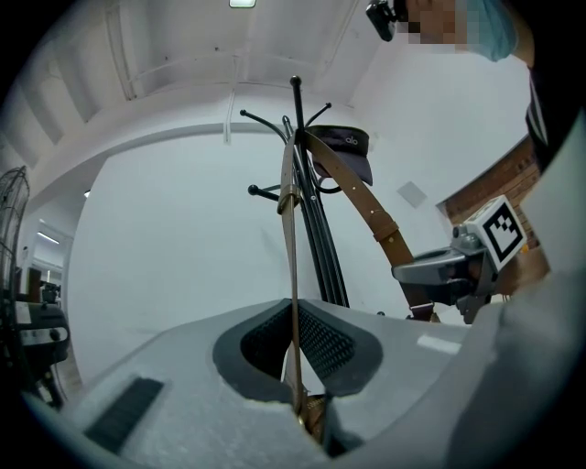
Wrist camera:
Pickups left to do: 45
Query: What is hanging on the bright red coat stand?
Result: The coat stand is black, not red, and it has a visor and a brown strap hanging on it.
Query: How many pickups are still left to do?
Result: 45 pickups
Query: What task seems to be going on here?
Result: A gripper seems to be putting a strapped item on a coat stand or taking it off.
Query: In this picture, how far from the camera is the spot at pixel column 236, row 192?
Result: 23.4 inches
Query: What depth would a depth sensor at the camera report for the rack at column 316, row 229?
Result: 11.1 inches
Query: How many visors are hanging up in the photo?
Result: There is one visor hanging up.
